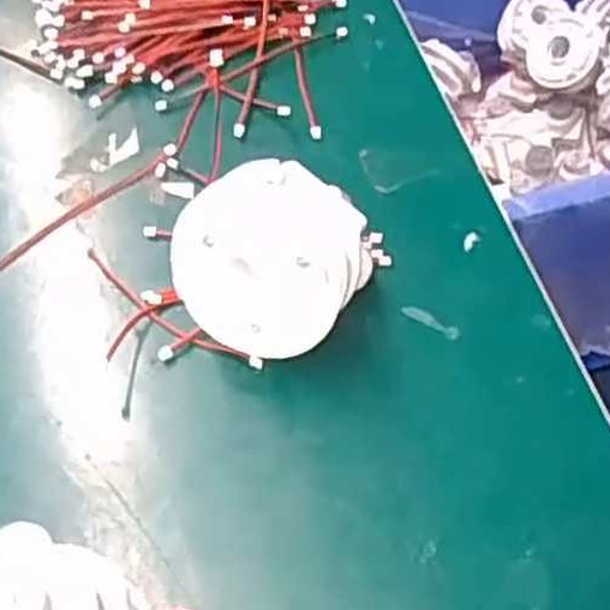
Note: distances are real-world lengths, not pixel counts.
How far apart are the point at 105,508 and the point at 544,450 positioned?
0.175m

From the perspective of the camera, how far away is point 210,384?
0.378 meters

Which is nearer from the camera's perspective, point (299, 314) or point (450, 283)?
point (299, 314)

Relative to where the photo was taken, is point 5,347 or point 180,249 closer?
point 180,249

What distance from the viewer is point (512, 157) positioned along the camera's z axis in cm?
93.3

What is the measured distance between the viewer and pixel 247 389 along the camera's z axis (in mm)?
377

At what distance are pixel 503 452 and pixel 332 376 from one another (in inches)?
2.99

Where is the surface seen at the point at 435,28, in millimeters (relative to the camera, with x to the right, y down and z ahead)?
(138, -291, 1000)

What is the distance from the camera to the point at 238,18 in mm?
486

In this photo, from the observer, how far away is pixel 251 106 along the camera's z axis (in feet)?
1.512

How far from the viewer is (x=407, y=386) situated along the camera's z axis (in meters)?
0.381

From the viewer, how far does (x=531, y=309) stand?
397 millimetres

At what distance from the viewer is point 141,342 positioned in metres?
0.392

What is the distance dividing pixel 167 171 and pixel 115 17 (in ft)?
0.338

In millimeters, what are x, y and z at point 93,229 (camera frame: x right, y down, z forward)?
(-98, -34, 423)

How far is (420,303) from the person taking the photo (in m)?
0.399

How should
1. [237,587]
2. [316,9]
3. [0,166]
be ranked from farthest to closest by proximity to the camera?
[316,9] > [0,166] > [237,587]

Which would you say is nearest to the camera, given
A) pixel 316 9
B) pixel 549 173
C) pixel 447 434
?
pixel 447 434

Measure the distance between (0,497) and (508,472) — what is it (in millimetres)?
201

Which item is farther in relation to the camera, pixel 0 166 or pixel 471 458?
pixel 0 166

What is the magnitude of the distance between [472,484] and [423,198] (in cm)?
14.2

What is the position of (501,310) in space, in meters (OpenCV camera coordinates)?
(0.084, 0.003, 0.397)
